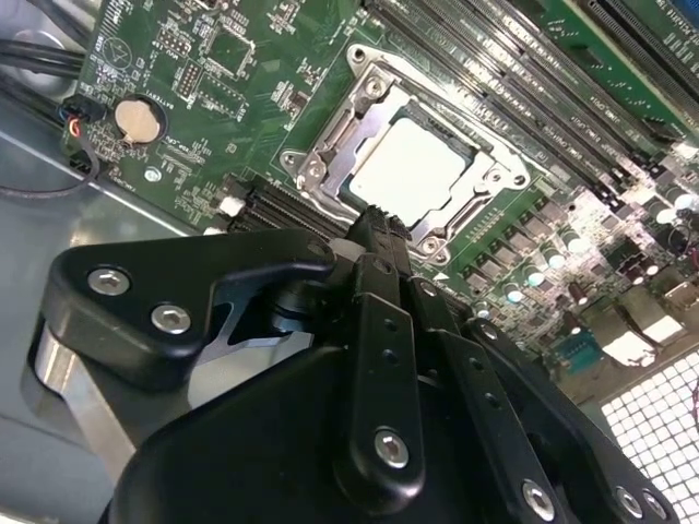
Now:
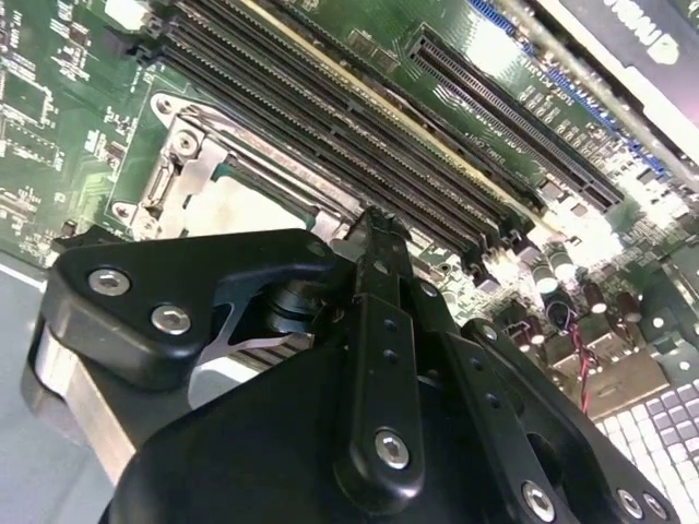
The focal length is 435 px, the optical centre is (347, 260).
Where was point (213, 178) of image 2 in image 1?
[391, 121]
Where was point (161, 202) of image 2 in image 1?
[335, 146]
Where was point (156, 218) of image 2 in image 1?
[327, 163]
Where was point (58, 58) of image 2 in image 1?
[272, 14]
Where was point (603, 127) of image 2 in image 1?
out of view
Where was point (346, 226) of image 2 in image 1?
[499, 165]
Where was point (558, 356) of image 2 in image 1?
[671, 285]
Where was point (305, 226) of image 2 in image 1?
[462, 166]
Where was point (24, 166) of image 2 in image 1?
[206, 118]
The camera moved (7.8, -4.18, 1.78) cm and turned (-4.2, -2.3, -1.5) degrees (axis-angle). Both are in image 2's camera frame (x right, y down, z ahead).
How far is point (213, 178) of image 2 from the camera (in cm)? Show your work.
Same point in image 1: (391, 121)
Lens distortion: small
Corrected for the turn = (391, 121) rotated by (4.2, 2.3, 1.5) degrees = (414, 86)
Disparity in x = 414 - 213 = 201 px
Pixels from centre = 414 - 347 = 67 px
Depth = (focal length * move right - pixels from centre * move ahead) / disparity = (435 * 7.8 - 67 * 1.78) / 201 = (3393 - 119.26) / 201 = 3273.74 / 201 = 16.3 cm
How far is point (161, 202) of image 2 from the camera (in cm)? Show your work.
Same point in image 1: (335, 146)
Lens distortion: small
Corrected for the turn = (335, 146) rotated by (4.2, 2.3, 1.5) degrees = (356, 111)
Disparity in x = 356 - 161 = 195 px
Pixels from centre = 356 - 347 = 9 px
Depth = (focal length * move right - pixels from centre * move ahead) / disparity = (435 * 7.8 - 9 * 1.78) / 195 = (3393 - 16.02) / 195 = 3376.98 / 195 = 17.3 cm
